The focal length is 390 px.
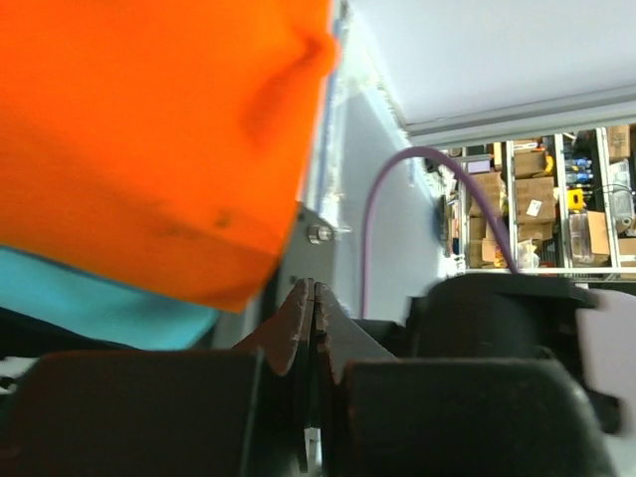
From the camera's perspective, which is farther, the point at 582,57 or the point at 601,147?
the point at 601,147

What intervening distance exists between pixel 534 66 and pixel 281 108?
0.385 m

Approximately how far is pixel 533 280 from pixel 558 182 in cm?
347.3

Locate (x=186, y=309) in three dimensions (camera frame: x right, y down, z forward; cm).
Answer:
(-4.8, 2.6, 14.0)

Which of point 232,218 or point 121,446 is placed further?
point 232,218

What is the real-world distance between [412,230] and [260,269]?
1.314 feet

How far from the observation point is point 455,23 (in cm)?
36.6

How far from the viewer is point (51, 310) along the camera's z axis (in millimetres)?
105

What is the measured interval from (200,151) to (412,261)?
0.425 meters

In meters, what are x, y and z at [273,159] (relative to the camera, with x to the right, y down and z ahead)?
(-0.016, -0.028, 0.137)

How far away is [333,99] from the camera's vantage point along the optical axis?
12.39 inches

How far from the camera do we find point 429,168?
0.626m

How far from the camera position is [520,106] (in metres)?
0.460

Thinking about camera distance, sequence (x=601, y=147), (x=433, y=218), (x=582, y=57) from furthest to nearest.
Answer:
1. (x=601, y=147)
2. (x=433, y=218)
3. (x=582, y=57)

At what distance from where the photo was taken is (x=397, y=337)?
20.5 centimetres

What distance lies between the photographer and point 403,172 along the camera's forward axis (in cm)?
49.1

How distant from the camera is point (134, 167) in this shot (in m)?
0.104
